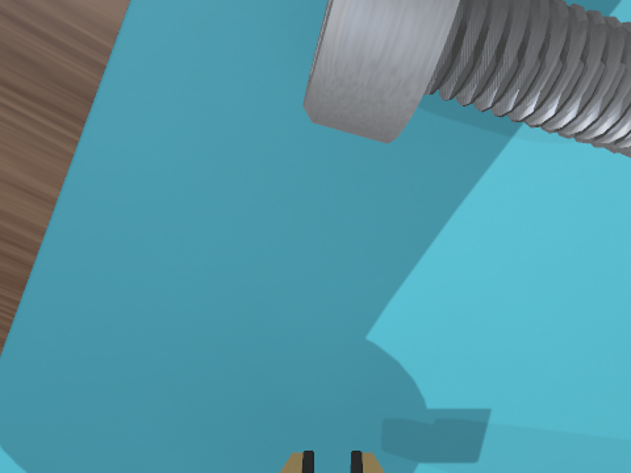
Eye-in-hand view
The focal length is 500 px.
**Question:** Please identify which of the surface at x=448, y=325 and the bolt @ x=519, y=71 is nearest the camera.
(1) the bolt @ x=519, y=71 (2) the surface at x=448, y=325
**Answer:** (1)

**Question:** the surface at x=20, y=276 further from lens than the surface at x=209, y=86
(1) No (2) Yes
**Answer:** (2)

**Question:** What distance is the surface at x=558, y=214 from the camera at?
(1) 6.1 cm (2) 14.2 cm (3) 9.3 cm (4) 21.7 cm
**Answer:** (3)

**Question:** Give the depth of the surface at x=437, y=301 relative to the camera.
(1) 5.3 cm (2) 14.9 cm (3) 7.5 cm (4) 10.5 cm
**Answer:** (4)

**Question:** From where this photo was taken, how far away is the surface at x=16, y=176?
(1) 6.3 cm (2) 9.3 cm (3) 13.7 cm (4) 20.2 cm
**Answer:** (2)

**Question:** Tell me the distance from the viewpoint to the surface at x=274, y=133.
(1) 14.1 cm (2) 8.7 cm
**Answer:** (2)

